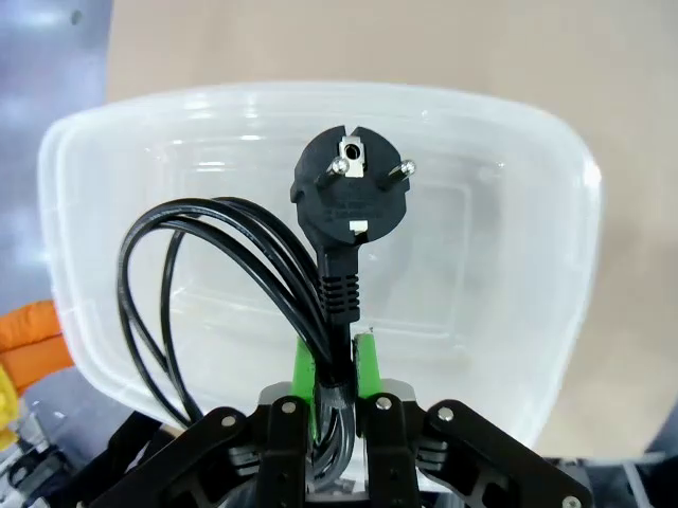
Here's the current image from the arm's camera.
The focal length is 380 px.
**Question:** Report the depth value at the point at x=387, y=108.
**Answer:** Around 15.0 centimetres.

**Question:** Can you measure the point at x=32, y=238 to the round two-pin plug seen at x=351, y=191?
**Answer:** Around 238.6 centimetres.

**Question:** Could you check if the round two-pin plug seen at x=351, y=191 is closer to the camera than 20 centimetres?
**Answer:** Yes.

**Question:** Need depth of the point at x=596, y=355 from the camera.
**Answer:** Around 26.5 centimetres.

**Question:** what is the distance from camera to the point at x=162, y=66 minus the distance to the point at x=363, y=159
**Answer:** Around 16.7 centimetres.

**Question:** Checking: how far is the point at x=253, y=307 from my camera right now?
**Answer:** Around 32.3 centimetres.

